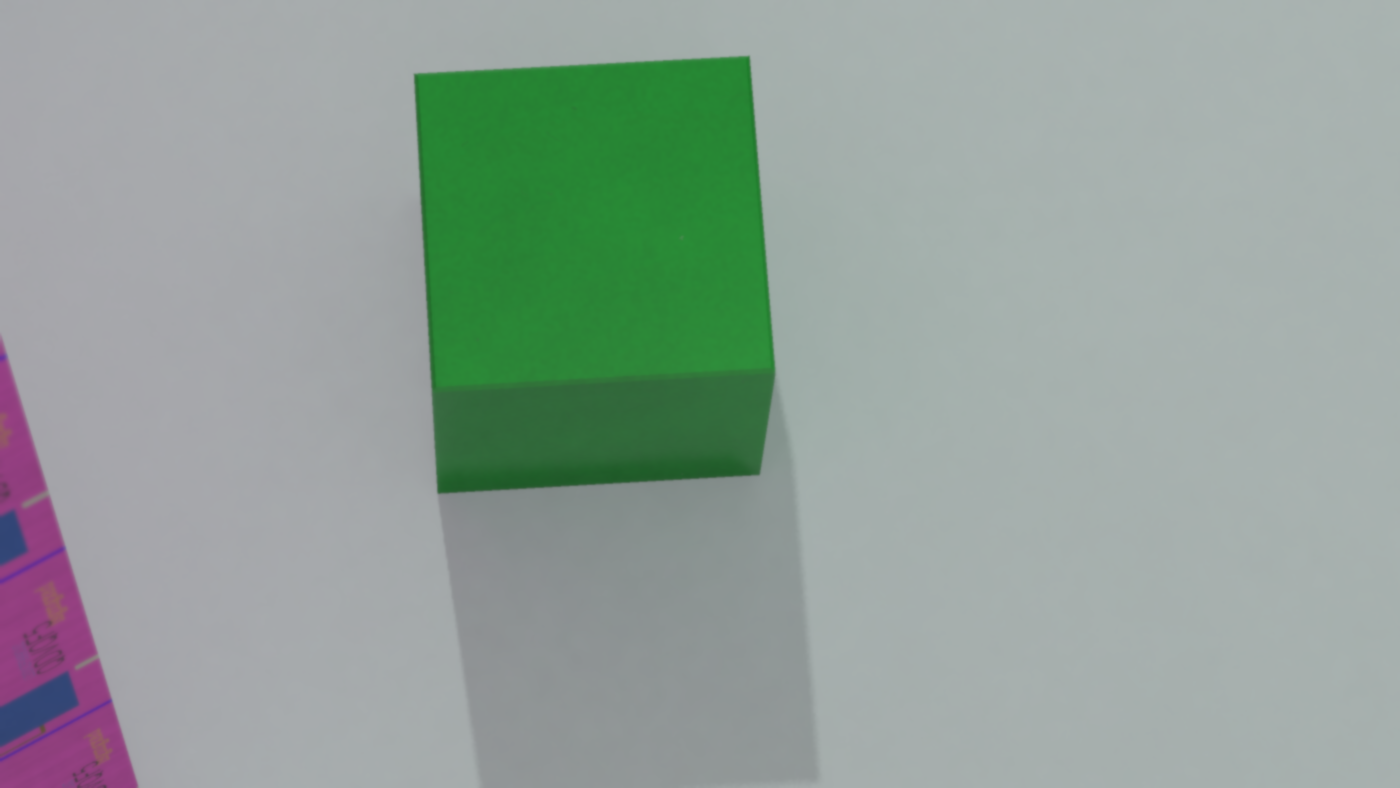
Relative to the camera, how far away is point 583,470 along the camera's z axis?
610mm

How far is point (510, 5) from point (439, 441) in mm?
72

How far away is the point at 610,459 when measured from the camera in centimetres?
60.7

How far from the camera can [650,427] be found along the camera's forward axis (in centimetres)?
59.6

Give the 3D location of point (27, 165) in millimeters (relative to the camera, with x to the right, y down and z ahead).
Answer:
(-87, -30, 628)

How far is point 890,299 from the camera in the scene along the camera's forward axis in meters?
0.626

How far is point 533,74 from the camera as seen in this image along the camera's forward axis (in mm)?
590

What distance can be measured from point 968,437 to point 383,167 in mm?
84

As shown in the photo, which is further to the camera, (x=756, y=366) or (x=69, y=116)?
(x=69, y=116)

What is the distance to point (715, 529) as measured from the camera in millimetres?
615

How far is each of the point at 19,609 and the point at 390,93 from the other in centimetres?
16.1

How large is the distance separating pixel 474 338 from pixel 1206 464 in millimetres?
102

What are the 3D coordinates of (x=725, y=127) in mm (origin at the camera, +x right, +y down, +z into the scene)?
(3, -32, 589)

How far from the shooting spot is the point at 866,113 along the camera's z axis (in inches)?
24.98

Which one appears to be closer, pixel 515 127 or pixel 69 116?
pixel 515 127

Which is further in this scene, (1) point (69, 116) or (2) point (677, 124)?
(1) point (69, 116)

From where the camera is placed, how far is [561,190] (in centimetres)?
58.5

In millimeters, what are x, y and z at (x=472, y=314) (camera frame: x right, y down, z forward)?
(-27, -10, 580)

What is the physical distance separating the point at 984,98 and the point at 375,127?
0.262ft

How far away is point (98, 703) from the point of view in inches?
20.88
